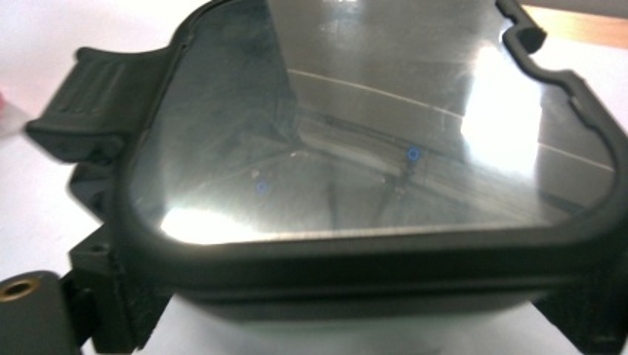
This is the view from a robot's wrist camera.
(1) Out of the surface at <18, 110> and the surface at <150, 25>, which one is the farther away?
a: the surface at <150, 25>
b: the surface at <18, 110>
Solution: a
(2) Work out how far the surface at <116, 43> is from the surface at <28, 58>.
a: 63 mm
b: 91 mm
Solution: a
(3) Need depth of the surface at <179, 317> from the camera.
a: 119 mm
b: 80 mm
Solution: a
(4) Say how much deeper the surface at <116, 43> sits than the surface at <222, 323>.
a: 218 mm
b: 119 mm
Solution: b
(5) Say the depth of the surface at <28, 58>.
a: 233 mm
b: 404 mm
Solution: a
